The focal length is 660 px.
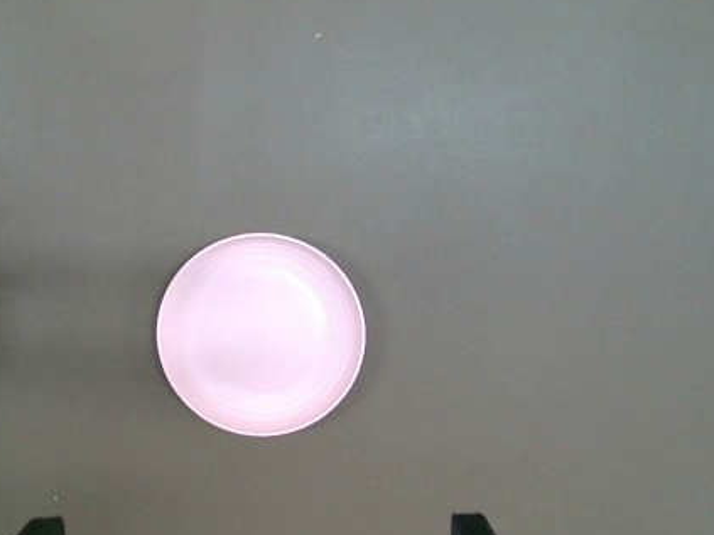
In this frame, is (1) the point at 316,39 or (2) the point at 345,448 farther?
(2) the point at 345,448

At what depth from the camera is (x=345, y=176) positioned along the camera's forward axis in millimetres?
623

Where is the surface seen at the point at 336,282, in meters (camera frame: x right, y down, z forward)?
(-0.020, 0.015, 0.620)

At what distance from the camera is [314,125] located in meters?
0.615

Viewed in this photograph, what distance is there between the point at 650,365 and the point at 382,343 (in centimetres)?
26.9

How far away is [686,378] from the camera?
676mm

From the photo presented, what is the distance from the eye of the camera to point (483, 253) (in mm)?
643

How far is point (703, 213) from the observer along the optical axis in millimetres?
655

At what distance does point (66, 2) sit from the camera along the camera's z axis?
58.3 cm

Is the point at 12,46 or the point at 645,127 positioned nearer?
the point at 12,46

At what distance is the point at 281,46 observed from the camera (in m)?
0.604

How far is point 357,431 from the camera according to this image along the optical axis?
2.154ft

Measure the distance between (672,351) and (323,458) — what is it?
0.364m

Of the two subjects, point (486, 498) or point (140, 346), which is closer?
point (140, 346)

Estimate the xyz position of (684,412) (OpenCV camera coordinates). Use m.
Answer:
(0.330, 0.147, 0.681)

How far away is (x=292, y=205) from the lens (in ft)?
2.042

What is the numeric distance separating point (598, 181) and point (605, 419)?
23.8cm

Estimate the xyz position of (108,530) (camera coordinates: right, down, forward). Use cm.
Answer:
(-25.8, 27.4, 64.9)

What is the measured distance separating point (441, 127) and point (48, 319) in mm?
423

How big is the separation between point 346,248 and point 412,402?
16.8 centimetres

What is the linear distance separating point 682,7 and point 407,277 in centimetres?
35.1
